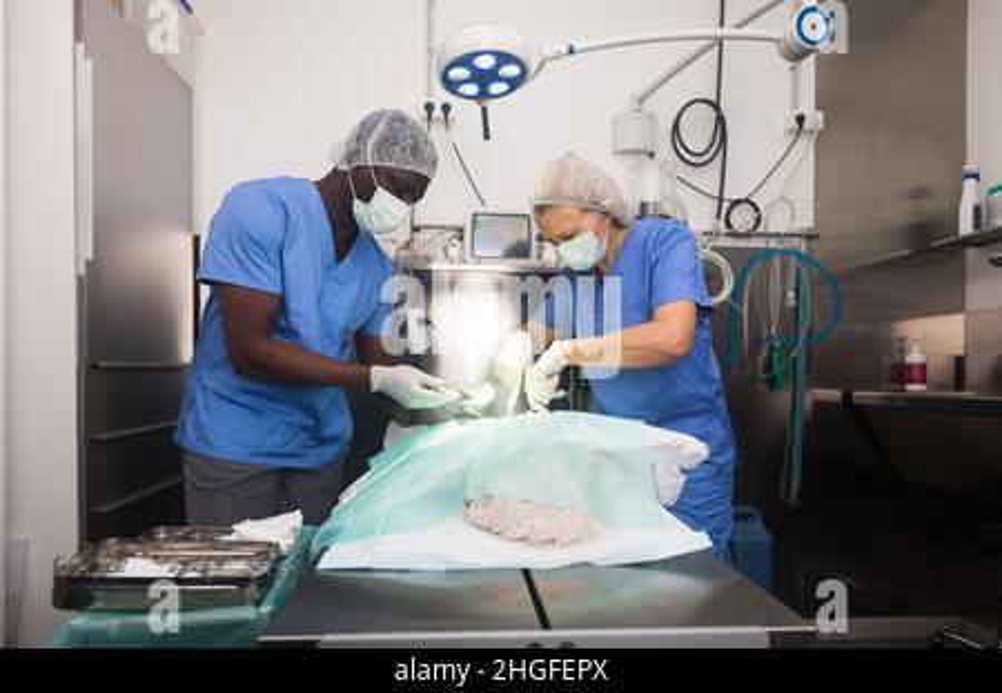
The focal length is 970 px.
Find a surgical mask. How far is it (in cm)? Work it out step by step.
Position in the image: (379, 210)
Edge pixels: (348, 183), (399, 226)
Apparent size = sqrt((399 - 348)^2 + (226 - 183)^2) = 67 px
Physical size: about 16.1 cm
Depth = focal length * physical size / apparent size = 970 * 16.1 / 67 = 233.1 cm
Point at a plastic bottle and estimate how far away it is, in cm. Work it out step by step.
Position in the image: (971, 201)
Edge pixels: (969, 235), (971, 166)
Apparent size = sqrt((971 - 969)^2 + (235 - 166)^2) = 69 px
Physical size: about 23.4 cm
Depth = focal length * physical size / apparent size = 970 * 23.4 / 69 = 329.0 cm
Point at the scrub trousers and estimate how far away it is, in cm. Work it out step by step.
Position in the image: (257, 491)
Edge pixels: (185, 491), (339, 491)
Apparent size = 339 - 185 = 154 px
Physical size: about 35.4 cm
Depth = focal length * physical size / apparent size = 970 * 35.4 / 154 = 223.0 cm
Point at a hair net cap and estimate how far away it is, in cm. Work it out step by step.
Position in the image: (388, 145)
Edge pixels: (335, 148), (433, 148)
Apparent size = 433 - 335 = 98 px
Physical size: about 23.6 cm
Depth = focal length * physical size / apparent size = 970 * 23.6 / 98 = 233.6 cm
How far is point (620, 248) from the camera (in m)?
2.553
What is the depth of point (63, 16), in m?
2.504
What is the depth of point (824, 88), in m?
3.610
